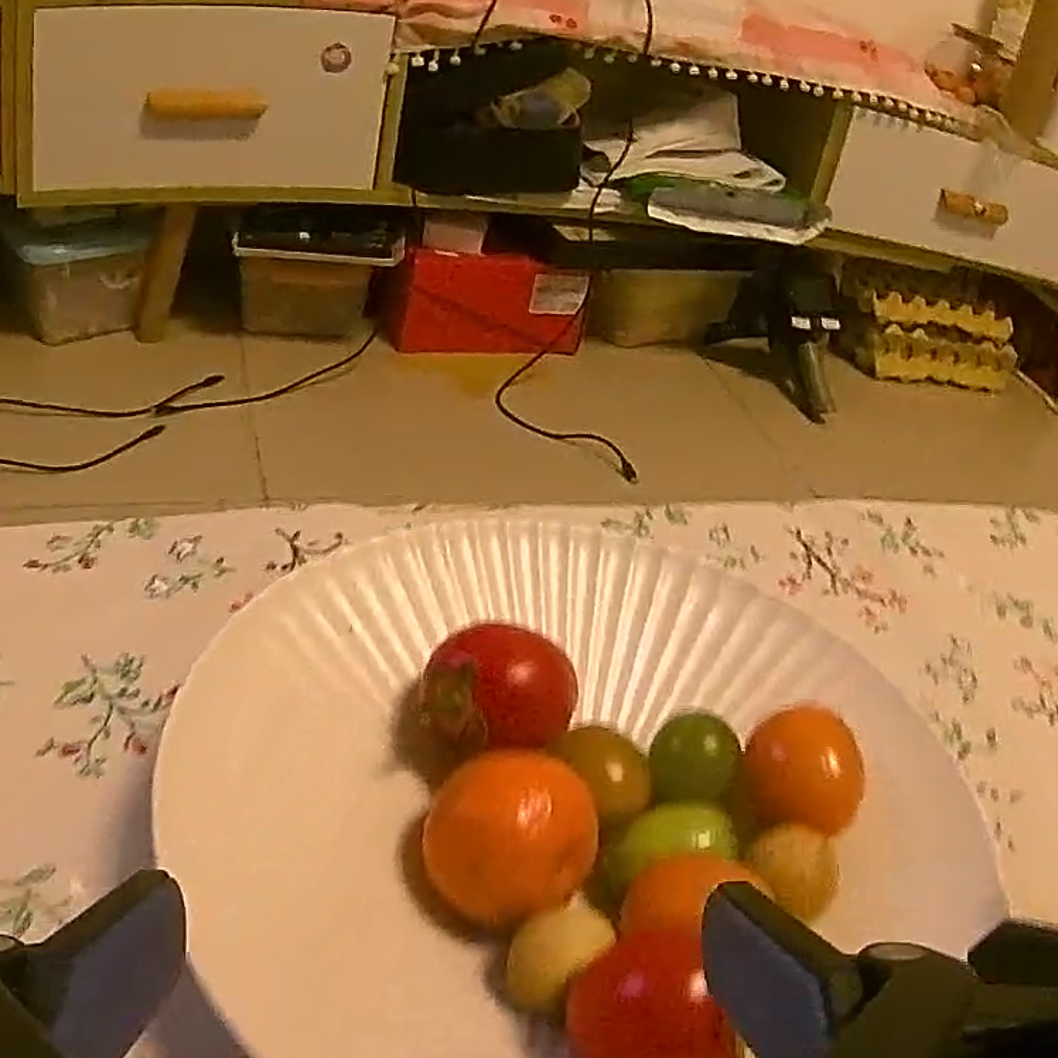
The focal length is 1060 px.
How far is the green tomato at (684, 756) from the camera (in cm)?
28.0
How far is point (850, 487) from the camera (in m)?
1.129
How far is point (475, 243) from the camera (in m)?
1.125
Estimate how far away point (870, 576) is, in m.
0.393
